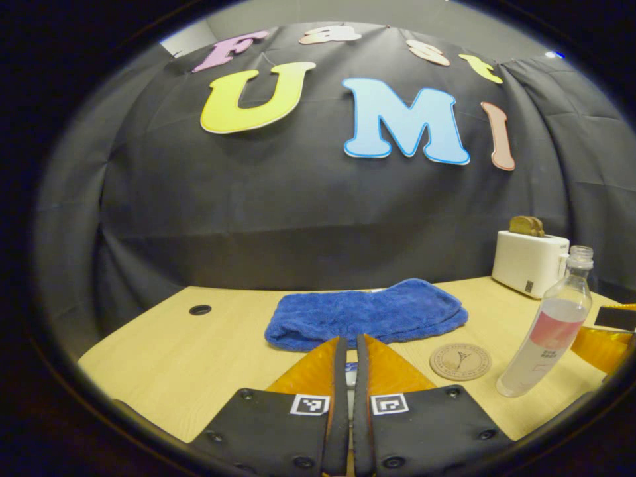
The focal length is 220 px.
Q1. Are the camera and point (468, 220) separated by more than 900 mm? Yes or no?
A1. no

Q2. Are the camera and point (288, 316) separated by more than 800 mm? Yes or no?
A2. no

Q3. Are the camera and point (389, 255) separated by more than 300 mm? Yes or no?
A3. yes

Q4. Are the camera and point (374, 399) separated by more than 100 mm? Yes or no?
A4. no

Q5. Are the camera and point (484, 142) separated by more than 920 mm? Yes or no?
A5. no

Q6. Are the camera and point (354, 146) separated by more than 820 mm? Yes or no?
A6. no

